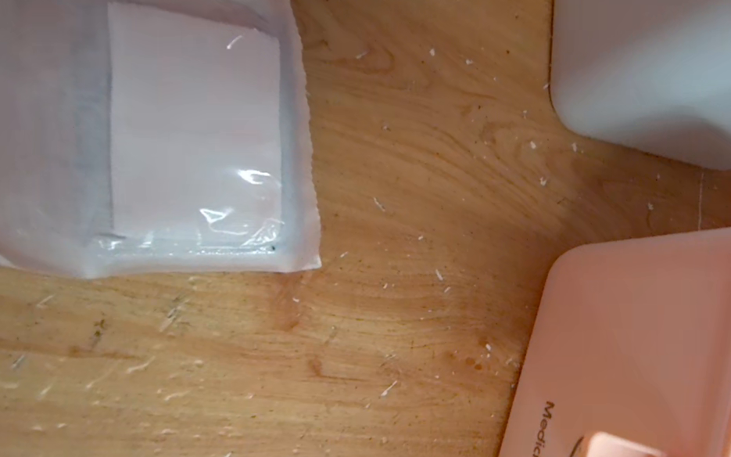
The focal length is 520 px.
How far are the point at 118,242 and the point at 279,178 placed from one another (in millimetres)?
56

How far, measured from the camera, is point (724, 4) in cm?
16.2

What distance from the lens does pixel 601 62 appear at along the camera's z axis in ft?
0.742

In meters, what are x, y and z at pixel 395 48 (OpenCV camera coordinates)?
(0.016, -0.072, 0.247)

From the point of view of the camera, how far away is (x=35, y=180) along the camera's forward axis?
19.6 centimetres

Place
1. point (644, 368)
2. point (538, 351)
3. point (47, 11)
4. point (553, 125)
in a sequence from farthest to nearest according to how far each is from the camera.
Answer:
point (553, 125) → point (538, 351) → point (47, 11) → point (644, 368)

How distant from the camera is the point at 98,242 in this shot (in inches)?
8.16

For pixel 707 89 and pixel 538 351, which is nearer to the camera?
pixel 707 89

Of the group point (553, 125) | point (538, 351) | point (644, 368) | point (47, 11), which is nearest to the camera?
point (644, 368)

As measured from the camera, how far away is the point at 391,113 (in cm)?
24.4

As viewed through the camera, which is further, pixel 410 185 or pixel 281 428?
pixel 410 185

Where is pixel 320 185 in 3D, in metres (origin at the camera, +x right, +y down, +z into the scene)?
(-0.016, -0.016, 0.233)

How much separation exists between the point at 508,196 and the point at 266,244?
0.115 meters

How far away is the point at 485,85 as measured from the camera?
259 millimetres

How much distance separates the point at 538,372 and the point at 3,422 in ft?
0.629

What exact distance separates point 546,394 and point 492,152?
0.369 ft

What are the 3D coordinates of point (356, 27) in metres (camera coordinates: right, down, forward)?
(0.000, -0.077, 0.243)

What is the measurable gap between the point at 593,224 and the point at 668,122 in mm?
66

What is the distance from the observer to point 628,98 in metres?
0.219

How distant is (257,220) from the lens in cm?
21.8

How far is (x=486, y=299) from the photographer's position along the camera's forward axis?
24.9 cm

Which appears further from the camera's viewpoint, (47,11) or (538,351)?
(538,351)

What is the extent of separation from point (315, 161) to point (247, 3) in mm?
57
